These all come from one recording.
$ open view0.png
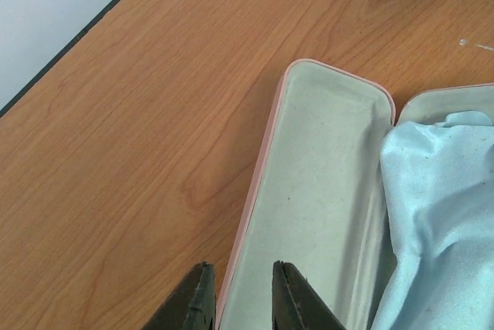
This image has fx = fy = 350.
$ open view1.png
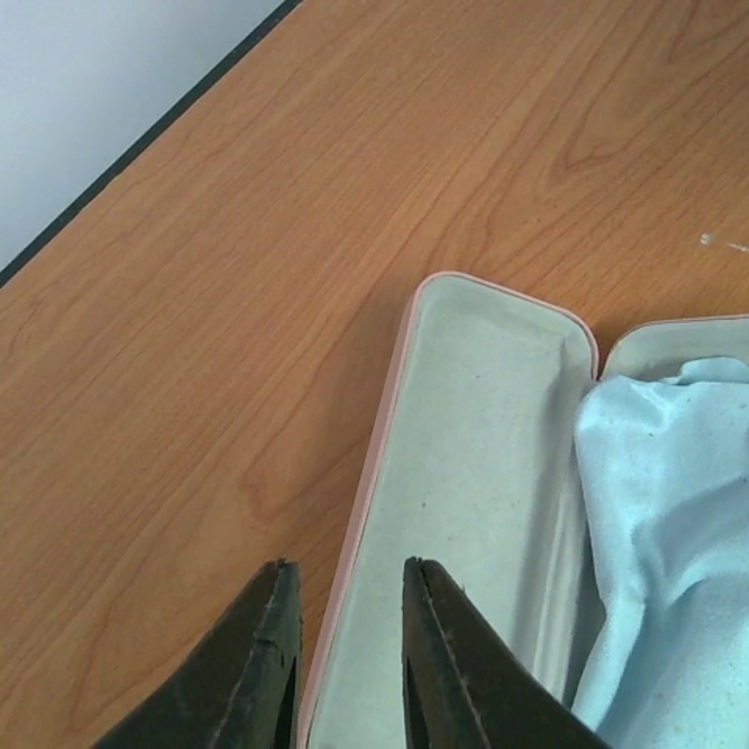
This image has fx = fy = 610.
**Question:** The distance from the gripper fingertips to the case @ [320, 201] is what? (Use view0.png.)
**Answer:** approximately 4.2 in

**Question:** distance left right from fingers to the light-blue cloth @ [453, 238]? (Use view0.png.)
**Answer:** right: 3.8 in

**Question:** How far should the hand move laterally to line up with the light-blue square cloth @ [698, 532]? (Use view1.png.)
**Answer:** right: 3.9 in

